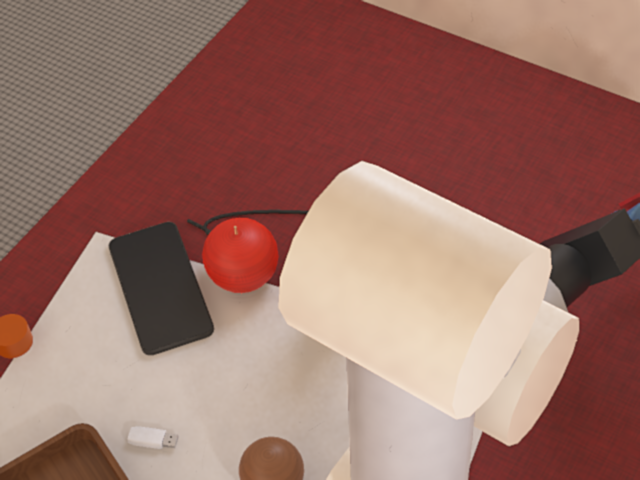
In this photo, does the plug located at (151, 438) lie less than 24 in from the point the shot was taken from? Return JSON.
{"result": false}

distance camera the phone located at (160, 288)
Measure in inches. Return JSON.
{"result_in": 48.2}

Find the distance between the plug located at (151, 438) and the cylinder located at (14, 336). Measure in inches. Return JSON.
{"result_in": 6.9}

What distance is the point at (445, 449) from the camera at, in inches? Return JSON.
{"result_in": 31.4}

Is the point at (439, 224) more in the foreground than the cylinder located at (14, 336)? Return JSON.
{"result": true}

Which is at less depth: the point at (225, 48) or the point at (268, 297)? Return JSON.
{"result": "point at (268, 297)"}

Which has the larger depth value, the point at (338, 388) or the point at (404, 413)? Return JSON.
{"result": "point at (338, 388)"}

